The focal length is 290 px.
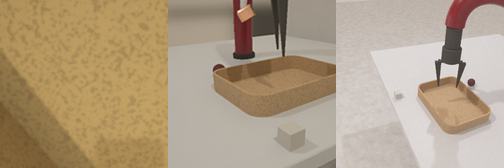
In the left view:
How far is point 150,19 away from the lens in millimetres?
166

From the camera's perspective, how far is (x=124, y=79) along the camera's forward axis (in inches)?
7.09

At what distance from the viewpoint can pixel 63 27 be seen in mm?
175

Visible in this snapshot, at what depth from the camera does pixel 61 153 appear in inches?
8.11

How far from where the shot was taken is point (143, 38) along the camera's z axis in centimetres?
17.0

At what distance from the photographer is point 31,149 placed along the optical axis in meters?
0.20
